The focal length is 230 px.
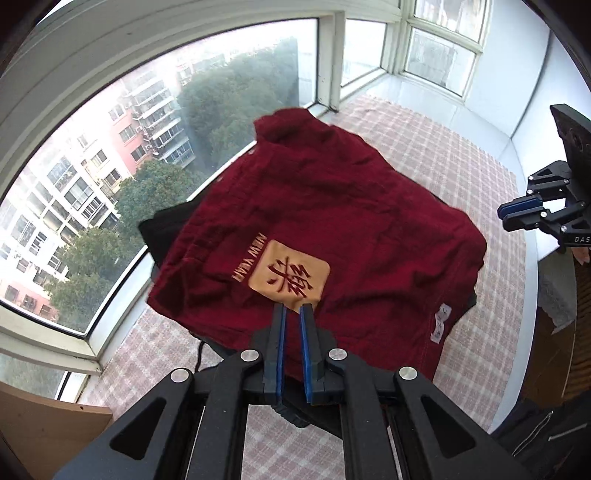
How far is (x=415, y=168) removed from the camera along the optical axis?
1.525 feet

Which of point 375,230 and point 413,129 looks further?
point 413,129

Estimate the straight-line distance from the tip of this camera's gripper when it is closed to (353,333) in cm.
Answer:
4.3

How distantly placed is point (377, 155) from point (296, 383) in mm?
198

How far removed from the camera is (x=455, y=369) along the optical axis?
0.264m

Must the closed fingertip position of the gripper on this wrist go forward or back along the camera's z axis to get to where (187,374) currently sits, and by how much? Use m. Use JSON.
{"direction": "back", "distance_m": 0.069}

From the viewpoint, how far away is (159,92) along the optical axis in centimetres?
22.1

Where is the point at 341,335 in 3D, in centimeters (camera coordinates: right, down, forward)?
(3.1, 5.2, 13.3)

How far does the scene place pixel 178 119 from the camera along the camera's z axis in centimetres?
28.1

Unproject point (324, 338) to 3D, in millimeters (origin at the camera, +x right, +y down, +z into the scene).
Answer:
(13, 35, 86)

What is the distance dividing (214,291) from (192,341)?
23.3 centimetres

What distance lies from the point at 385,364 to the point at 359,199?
12.4cm

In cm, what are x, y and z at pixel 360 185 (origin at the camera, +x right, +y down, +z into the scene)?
(5.6, -5.5, 17.6)

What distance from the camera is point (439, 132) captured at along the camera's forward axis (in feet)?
1.835

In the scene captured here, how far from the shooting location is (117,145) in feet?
0.710

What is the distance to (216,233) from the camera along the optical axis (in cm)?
14.6

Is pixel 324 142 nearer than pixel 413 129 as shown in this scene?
Yes

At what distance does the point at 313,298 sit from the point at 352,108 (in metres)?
0.690

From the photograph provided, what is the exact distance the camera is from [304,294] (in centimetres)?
14.2

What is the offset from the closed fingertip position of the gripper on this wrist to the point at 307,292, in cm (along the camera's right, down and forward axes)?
(1.0, -0.9, 1.2)

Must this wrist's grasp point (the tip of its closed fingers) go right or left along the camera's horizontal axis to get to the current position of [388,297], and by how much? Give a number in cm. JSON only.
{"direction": "right", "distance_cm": 6.9}

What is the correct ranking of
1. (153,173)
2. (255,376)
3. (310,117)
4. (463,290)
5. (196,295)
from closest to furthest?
(255,376), (196,295), (463,290), (310,117), (153,173)

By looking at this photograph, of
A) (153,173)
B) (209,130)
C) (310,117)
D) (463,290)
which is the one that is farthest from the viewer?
(209,130)

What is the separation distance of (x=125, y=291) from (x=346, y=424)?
41.8 cm

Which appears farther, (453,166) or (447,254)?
(453,166)

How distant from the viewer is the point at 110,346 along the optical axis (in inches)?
11.51

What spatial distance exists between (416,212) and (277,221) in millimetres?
119
